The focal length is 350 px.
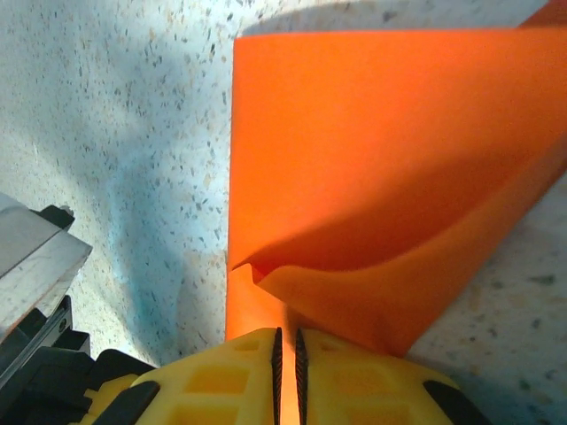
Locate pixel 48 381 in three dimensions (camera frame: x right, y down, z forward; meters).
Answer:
(-0.081, 0.056, 0.117)

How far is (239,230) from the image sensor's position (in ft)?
0.334

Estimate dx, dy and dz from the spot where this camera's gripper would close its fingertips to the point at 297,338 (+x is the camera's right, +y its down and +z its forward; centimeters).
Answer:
(0.2, -0.4, -0.6)

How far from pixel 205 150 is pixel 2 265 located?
0.197 ft

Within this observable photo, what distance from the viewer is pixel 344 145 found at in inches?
2.76

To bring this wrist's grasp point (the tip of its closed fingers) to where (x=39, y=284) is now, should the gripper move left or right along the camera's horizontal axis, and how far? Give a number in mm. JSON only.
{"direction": "left", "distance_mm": 58}

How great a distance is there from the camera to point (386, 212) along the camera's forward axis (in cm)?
6.7

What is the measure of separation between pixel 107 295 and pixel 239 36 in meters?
0.183

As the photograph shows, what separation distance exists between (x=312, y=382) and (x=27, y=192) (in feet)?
1.194

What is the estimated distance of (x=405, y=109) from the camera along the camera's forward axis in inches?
2.38

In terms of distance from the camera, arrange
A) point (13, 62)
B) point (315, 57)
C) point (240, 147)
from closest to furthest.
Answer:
point (315, 57) < point (240, 147) < point (13, 62)

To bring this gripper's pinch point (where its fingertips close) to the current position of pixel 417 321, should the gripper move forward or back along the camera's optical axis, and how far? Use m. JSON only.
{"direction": "back", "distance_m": 0.024}

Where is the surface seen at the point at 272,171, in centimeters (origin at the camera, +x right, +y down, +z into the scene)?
(-0.3, -1.1, 8.6)

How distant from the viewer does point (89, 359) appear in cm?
13.0

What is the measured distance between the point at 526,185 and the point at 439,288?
23 millimetres

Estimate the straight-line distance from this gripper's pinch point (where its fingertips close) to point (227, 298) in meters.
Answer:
0.033

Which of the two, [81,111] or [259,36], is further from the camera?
[81,111]

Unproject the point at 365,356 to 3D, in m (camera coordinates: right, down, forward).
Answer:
(0.017, 0.029, 0.072)

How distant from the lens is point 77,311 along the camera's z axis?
27.6 cm

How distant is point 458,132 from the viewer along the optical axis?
0.055 metres

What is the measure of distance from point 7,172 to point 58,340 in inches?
12.29

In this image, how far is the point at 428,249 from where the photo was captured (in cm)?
6.3

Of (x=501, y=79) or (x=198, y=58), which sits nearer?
(x=501, y=79)

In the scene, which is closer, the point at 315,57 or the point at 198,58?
the point at 315,57

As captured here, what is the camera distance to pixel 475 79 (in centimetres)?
5.3

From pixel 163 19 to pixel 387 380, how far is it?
4.83 inches

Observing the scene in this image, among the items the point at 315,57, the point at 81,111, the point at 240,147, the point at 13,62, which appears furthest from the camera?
the point at 13,62
